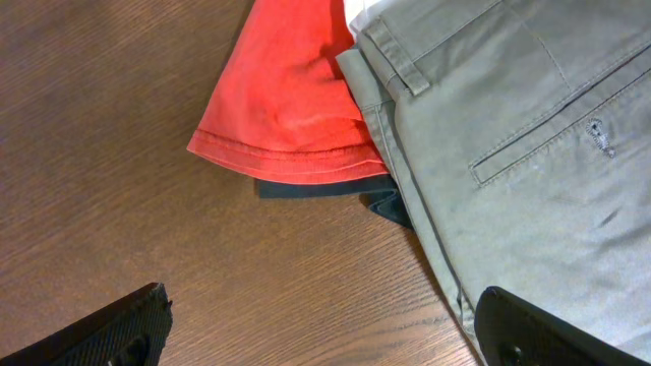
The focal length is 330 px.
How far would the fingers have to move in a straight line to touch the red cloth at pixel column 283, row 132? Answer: about 0.143 m
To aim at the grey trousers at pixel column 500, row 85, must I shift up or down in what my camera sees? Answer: up
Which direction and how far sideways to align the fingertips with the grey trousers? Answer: 0.100 m to the right
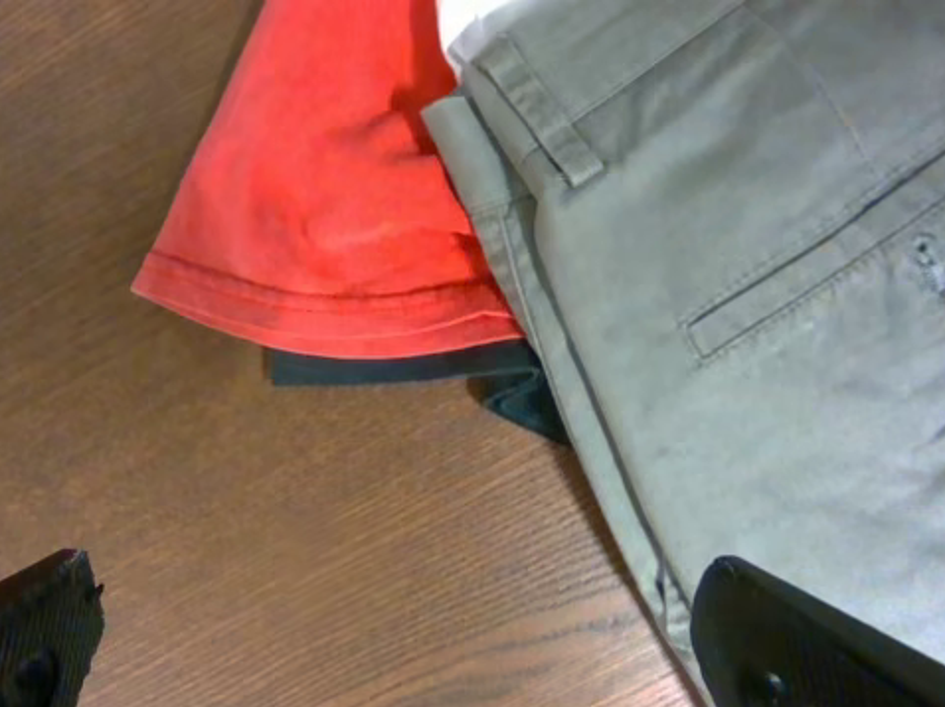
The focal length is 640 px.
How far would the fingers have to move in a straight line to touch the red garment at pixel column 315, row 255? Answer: about 0.143 m
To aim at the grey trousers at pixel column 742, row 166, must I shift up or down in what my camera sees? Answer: up
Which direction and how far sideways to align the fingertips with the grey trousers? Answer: 0.100 m to the right
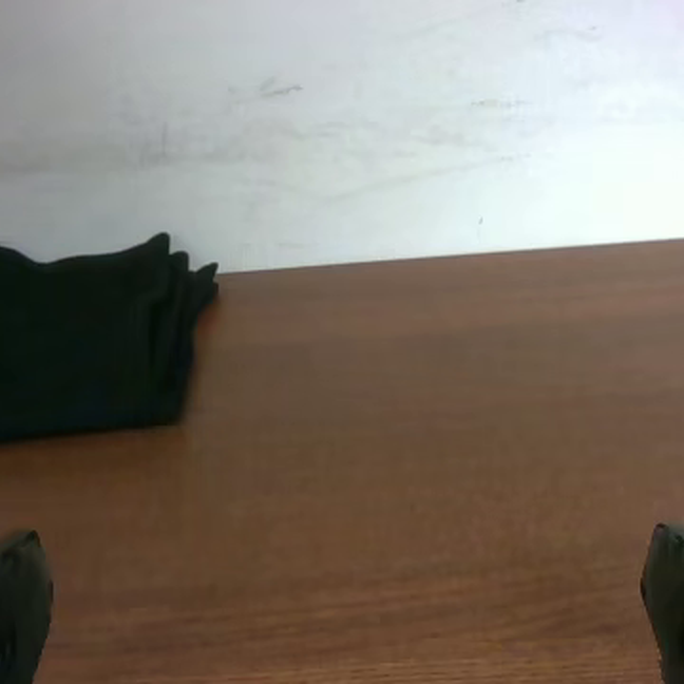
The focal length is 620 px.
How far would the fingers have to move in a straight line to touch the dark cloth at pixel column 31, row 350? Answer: about 0.449 m
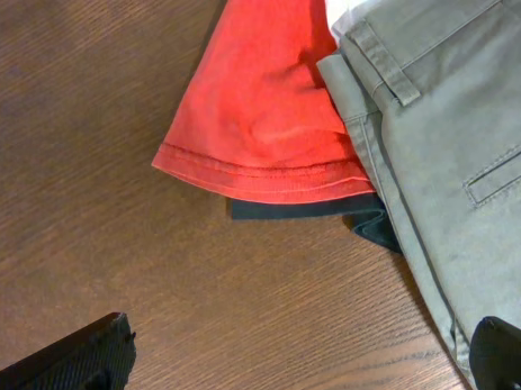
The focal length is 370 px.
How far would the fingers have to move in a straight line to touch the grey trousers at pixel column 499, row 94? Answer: about 0.162 m
